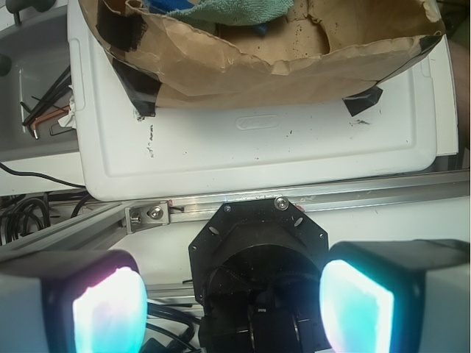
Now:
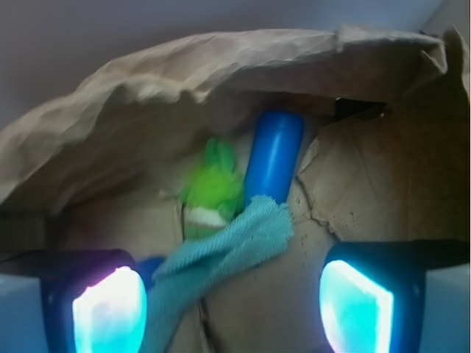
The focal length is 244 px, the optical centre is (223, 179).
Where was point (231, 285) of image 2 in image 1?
[241, 49]
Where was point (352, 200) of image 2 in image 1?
[339, 14]
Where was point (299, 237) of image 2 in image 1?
[295, 30]
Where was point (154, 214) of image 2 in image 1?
out of view
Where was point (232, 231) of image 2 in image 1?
out of view
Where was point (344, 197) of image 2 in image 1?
[334, 10]
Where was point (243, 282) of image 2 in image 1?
[250, 49]
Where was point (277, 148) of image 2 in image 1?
out of view
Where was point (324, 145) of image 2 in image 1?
out of view
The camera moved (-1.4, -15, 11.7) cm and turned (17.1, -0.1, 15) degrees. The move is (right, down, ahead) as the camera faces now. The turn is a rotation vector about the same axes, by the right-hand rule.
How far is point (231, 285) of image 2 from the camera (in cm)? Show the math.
In image 1: (241, 49)
Lens distortion: small
Corrected for the turn = (241, 49) rotated by (-17.1, 0.1, -15) degrees = (218, 131)
Shift in y = 131 - 285 = -154 px
Pixels from centre = 131 - 179 = -48 px
Depth = (focal length * move down - pixels from centre * move ahead) / shift = (244 * (-15) - (-48) * 11.7) / (-154) = (-3660 - (-561.6)) / (-154) = -3098.4 / (-154) = 20.1 cm
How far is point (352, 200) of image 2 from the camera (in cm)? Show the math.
In image 1: (339, 14)
Lens distortion: too large to triangulate
Estimated depth ≈ 19.4 cm
